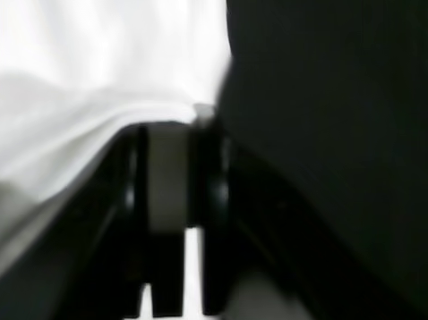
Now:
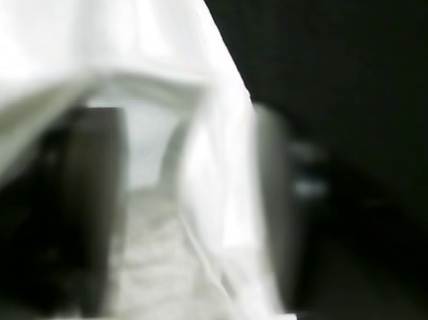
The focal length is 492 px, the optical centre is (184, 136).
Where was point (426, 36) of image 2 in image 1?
[350, 42]
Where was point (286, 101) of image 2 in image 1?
[242, 28]
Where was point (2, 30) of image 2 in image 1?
out of view
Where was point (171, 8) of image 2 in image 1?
out of view
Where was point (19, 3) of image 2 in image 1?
out of view
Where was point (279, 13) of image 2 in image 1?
out of view
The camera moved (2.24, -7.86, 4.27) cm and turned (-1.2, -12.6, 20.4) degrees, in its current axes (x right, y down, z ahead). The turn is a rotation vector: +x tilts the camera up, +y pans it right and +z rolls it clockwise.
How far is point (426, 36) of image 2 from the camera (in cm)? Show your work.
Same point in image 1: (350, 42)
Lens distortion: small
Without the rotation = (350, 42) rotated by (1.2, 12.6, -20.4) degrees = (429, -56)
Shift in y = -56 - 36 = -92 px
Pixels from centre = -56 - 136 = -192 px
Depth = (focal length × move down - pixels from centre × move ahead) / shift = (492 × (-7.86) - (-192) × 4.27) / (-92) = (-3867.12 - (-819.84)) / (-92) = -3047.28 / (-92) = 33.1 cm
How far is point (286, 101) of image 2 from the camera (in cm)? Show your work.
Same point in image 1: (242, 28)
Lens distortion: small
Without the rotation = (242, 28) rotated by (1.2, 12.6, -20.4) degrees = (308, -21)
Shift in y = -21 - 101 = -122 px
Pixels from centre = -21 - 136 = -157 px
Depth = (focal length × move down - pixels from centre × move ahead) / shift = (492 × (-7.86) - (-157) × 4.27) / (-122) = (-3867.12 - (-670.39)) / (-122) = -3196.73 / (-122) = 26.2 cm
